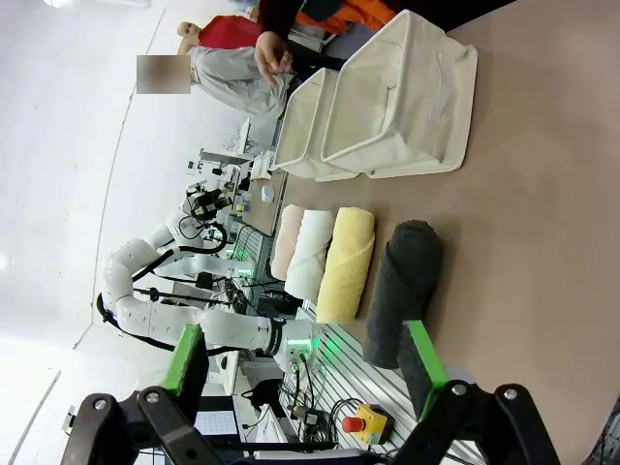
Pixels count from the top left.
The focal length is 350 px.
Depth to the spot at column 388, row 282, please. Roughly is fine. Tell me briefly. It's 47 cm away.
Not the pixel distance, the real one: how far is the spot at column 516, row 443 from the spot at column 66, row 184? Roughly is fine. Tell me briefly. 524 cm or so.
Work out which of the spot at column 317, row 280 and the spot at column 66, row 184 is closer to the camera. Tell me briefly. The spot at column 317, row 280 is closer.
